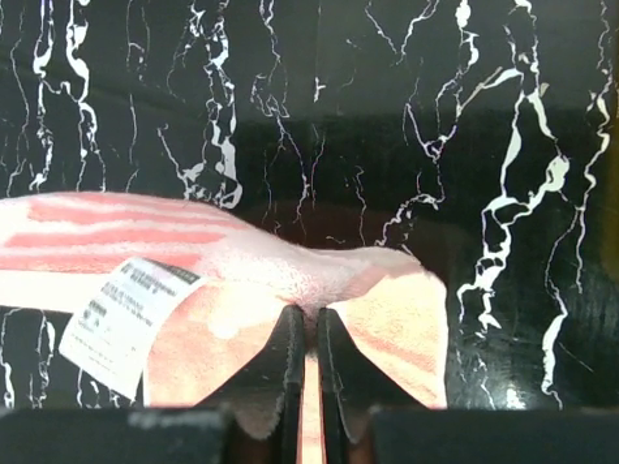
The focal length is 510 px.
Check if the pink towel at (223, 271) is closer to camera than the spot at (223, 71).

Yes

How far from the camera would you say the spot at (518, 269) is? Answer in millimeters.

About 302 mm from the camera.

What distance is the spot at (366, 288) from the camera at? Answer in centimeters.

16.6 cm, roughly.

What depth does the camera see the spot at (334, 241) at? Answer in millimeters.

It's 348 mm away.

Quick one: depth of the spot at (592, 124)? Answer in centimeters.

The spot at (592, 124) sits about 28.4 cm away.

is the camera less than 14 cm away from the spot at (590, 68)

No

